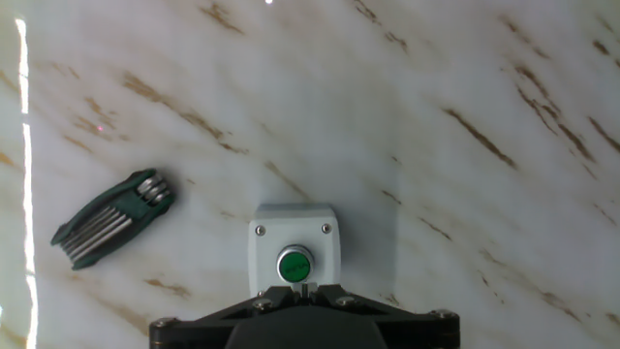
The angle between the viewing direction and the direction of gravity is 6°.
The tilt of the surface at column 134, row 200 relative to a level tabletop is 2°.
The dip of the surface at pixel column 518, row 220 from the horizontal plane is 0°.
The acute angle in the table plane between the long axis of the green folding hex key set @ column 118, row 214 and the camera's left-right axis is 34°.
